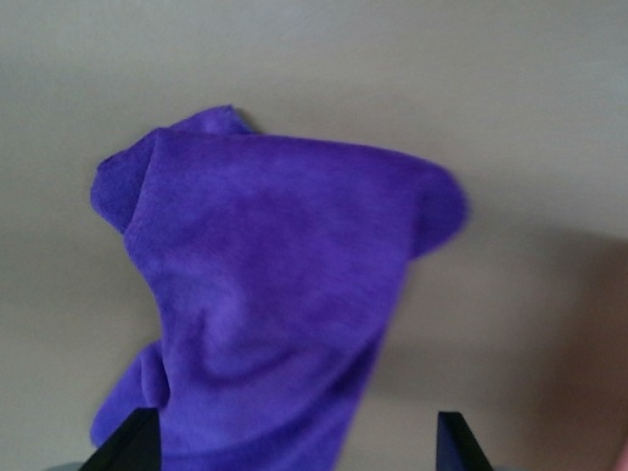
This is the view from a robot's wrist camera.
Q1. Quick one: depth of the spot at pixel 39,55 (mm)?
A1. 223 mm

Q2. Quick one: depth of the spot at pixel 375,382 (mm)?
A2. 262 mm

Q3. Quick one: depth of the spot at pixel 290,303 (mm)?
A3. 224 mm

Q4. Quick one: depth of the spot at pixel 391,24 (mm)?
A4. 208 mm

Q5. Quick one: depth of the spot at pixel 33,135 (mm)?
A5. 235 mm

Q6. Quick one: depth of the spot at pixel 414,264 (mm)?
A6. 240 mm

